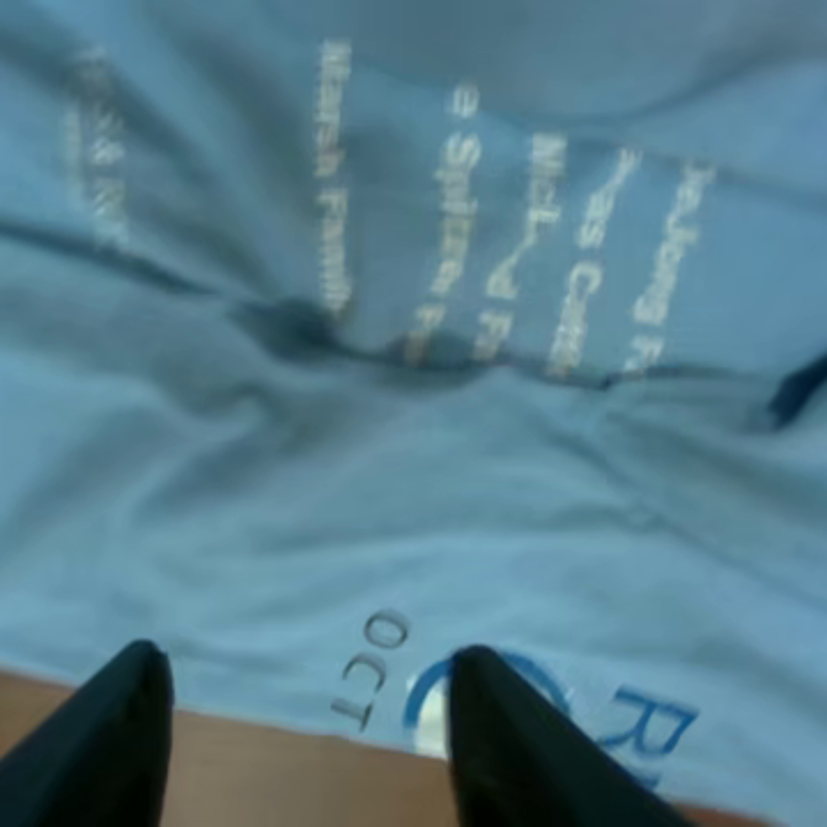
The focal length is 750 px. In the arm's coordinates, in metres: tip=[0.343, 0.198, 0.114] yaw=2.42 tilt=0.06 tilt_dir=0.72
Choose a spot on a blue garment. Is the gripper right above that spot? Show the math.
Blue garment: pixel (320, 341)
Where the gripper would land: (311, 329)
Offset right in the image ≈ 0.002 m
Offset up in the image ≈ -0.004 m
Image right, in the arm's axes = (cos(yaw), sin(yaw)) = (cos(2.42), sin(2.42)) = (-0.751, 0.661)
Image up, in the arm's axes = (-sin(yaw), cos(yaw)) = (-0.661, -0.751)
Move = offset right × image right + offset up × image up = 0.002 × (-0.751, 0.661) + (-0.004) × (-0.661, -0.751) = (0.001, 0.004) m
New position = tip + move = (0.343, 0.198) + (0.001, 0.004) = (0.344, 0.202) m
Distance to move = √(0.001² + 0.004²) = 0.004 m
Lined up (within 0.02 m)? 0.004 < 0.02, so yes
